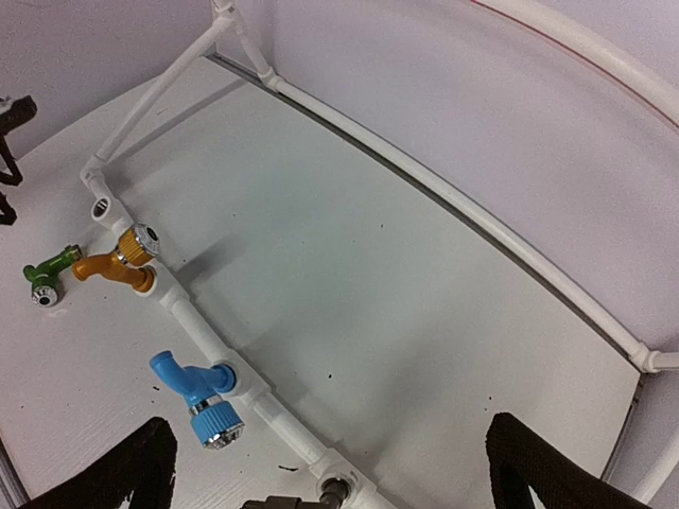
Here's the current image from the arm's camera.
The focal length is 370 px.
With y pointing up, when moving the mouse from the golden-orange faucet at pixel x=138, y=246 to the blue faucet at pixel x=218, y=424, is the vertical offset positive or negative? negative
Which is safer from a crop that removes the top part of the photo, the blue faucet at pixel x=218, y=424 or the golden-orange faucet at pixel x=138, y=246? the blue faucet
Is there more horizontal room between the golden-orange faucet at pixel x=138, y=246 and the right edge of the photo than between it and the left edge? yes
